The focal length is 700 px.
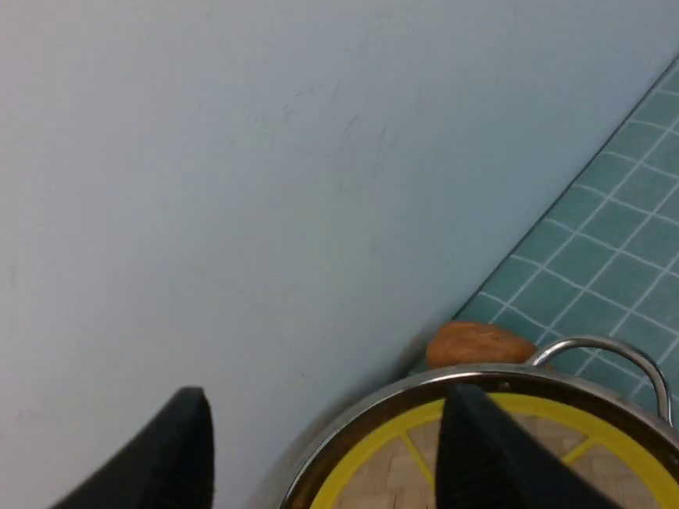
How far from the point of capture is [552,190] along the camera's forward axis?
0.578 metres

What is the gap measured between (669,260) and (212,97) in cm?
37.7

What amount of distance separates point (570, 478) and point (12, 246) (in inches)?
8.53

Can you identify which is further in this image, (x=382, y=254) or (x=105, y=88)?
(x=382, y=254)

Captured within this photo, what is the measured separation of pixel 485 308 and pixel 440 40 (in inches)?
8.30

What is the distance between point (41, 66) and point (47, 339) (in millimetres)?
107

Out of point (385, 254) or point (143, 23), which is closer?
point (143, 23)

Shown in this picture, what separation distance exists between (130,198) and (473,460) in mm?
212

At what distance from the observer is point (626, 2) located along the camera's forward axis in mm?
540

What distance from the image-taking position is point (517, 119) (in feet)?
1.623

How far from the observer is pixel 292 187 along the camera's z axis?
0.346m

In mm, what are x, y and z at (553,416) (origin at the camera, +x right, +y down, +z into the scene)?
(118, 90, 396)

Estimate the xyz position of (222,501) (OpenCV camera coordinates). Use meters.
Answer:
(-0.070, 0.149, 0.420)

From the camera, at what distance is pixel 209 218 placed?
313mm

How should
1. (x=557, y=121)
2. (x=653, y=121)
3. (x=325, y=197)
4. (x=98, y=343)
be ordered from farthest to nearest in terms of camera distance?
1. (x=653, y=121)
2. (x=557, y=121)
3. (x=325, y=197)
4. (x=98, y=343)

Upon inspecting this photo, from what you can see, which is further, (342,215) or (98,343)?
(342,215)

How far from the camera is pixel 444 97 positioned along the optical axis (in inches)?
16.39

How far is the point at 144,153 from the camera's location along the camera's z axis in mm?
273

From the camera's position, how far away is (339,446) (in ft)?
1.442

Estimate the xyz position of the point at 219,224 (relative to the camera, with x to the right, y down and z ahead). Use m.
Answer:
(-0.055, -0.014, 0.320)

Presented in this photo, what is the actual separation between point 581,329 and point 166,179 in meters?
0.323

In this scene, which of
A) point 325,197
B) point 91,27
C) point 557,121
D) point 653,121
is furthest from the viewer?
point 653,121

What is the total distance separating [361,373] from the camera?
1.544ft
